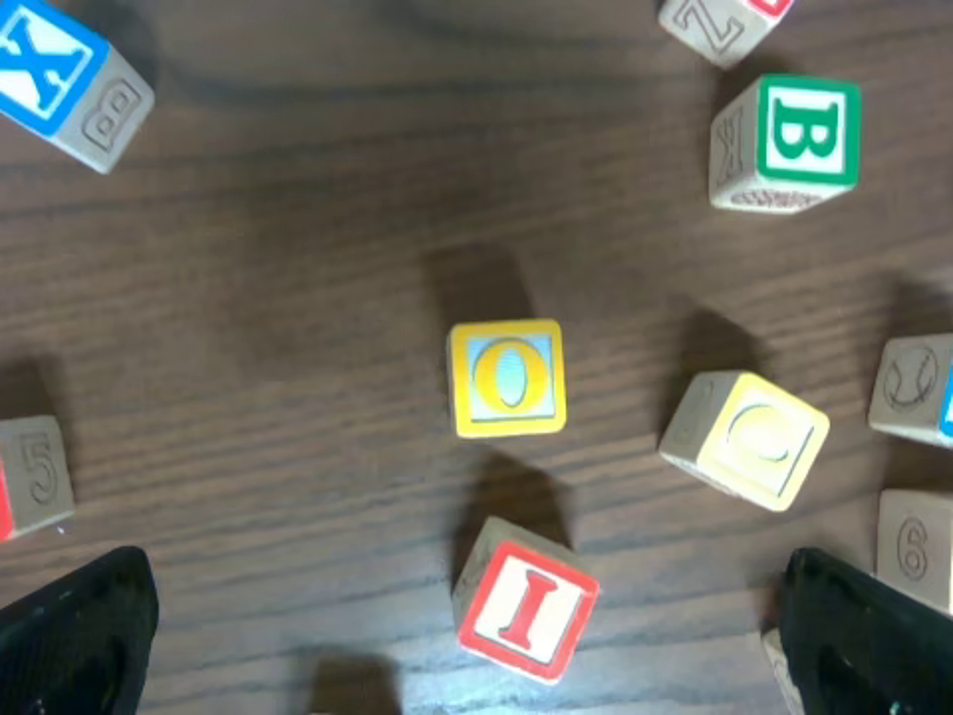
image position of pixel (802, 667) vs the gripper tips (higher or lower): lower
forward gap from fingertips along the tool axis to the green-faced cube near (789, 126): 119 mm
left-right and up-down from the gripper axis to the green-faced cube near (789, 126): 92 mm right; 52 mm up
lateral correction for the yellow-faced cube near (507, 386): right
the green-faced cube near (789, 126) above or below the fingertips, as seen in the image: above
